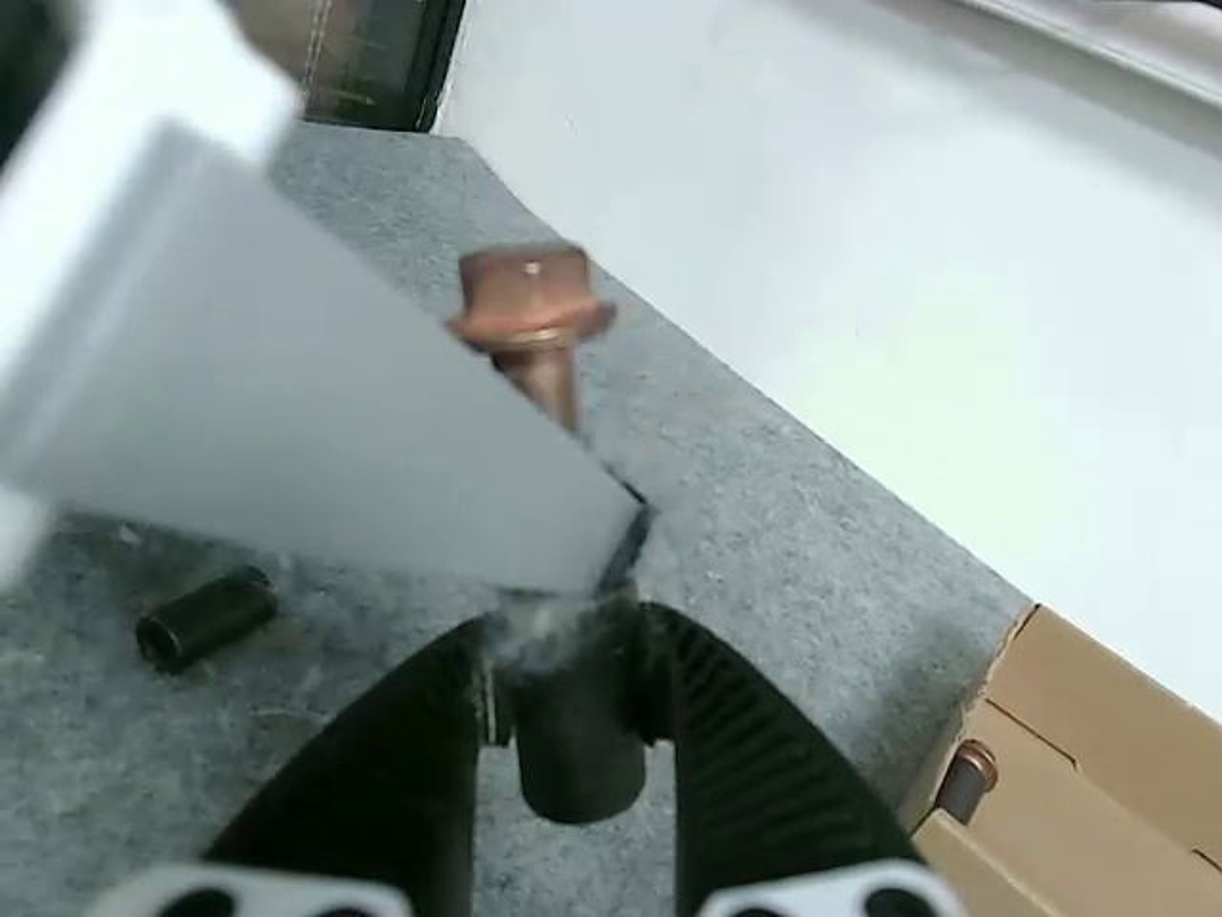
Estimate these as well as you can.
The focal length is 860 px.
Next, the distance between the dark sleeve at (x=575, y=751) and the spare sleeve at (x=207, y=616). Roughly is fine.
176 millimetres

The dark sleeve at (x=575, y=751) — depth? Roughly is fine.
112 millimetres

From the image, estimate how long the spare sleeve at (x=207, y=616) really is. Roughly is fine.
40 millimetres

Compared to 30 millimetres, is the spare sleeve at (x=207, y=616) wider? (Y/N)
N

